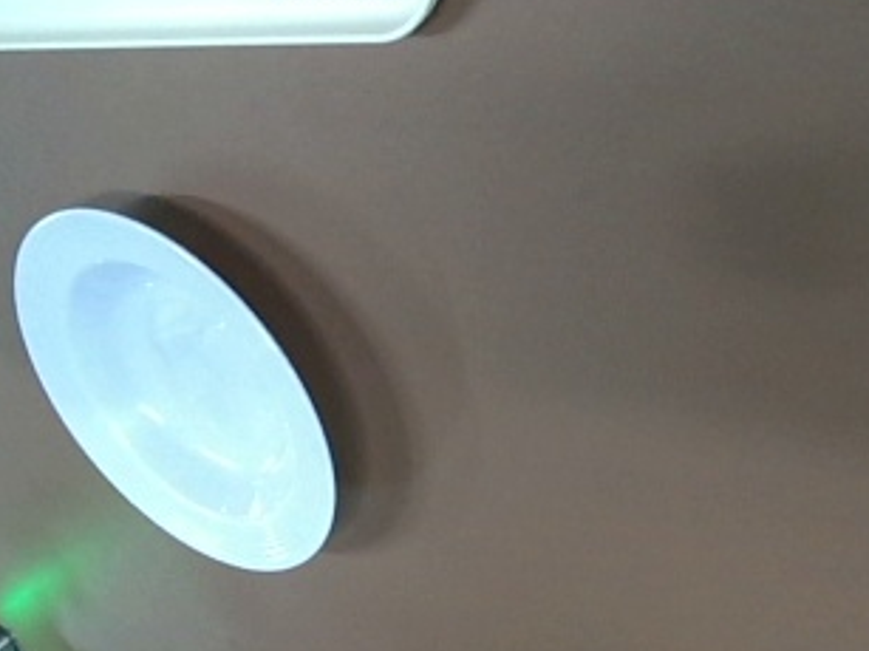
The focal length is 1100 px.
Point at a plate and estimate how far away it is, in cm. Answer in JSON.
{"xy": [165, 377], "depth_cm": 60.9}
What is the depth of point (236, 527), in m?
0.613
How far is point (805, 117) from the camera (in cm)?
35.3
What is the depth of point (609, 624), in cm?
54.0
